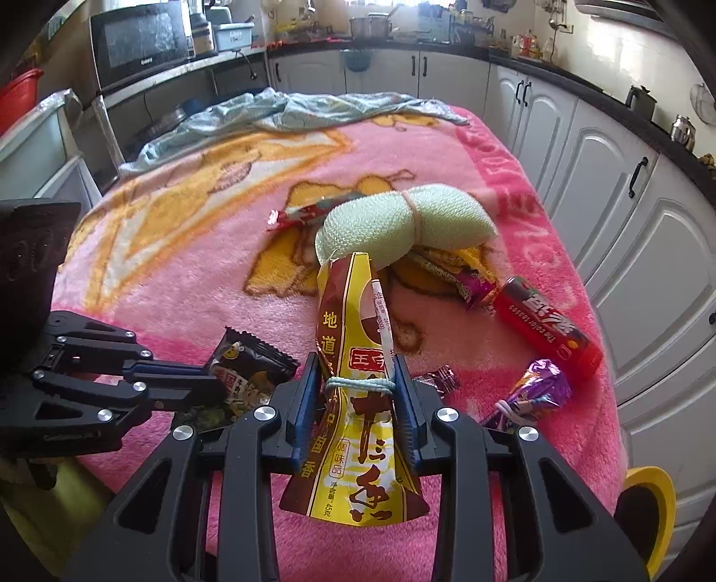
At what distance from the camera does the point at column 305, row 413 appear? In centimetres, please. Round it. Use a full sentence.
From the viewpoint of this photo, the point at column 305, row 413 is 8 centimetres away.
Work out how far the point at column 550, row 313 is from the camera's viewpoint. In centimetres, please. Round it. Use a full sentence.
The point at column 550, row 313 appears at a camera distance of 15 centimetres.
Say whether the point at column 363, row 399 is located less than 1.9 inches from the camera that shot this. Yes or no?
no
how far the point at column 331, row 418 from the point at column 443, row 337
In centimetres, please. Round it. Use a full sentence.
The vector from the point at column 331, row 418 to the point at column 443, row 337 has a length of 10 centimetres.
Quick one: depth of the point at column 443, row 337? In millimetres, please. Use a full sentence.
The camera is separated from the point at column 443, row 337 by 173 millimetres.
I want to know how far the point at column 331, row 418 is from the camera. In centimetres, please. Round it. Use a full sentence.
The depth of the point at column 331, row 418 is 10 centimetres.
